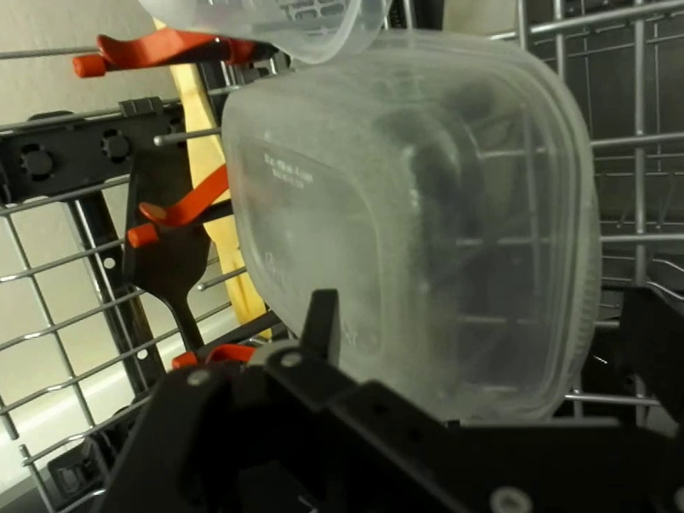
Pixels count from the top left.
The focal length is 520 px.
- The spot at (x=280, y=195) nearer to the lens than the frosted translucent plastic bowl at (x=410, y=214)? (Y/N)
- N
